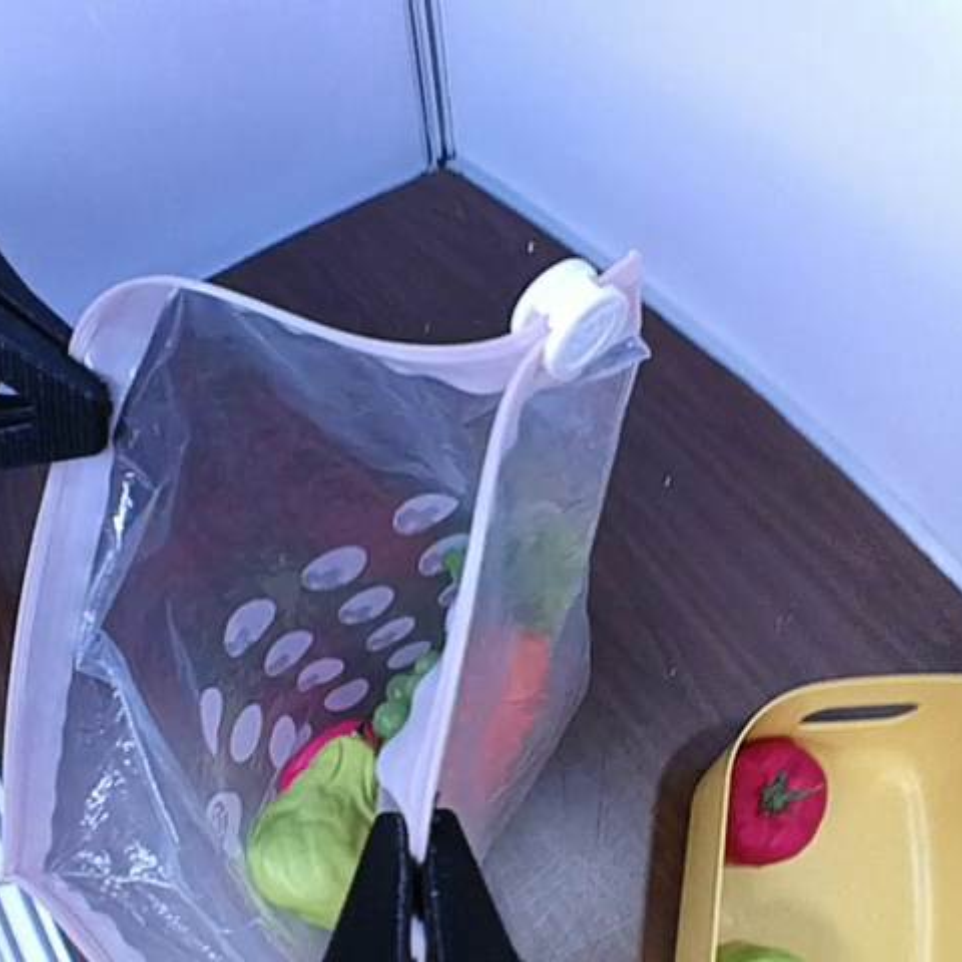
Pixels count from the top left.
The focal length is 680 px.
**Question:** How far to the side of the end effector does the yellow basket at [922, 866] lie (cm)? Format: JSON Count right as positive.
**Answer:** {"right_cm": 33.5}

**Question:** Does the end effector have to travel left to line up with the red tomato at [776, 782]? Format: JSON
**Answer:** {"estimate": false}

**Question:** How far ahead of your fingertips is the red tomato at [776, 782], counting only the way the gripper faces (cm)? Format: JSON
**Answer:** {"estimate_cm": 15.9}

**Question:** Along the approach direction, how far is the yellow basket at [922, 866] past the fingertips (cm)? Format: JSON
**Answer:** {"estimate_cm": 12.0}

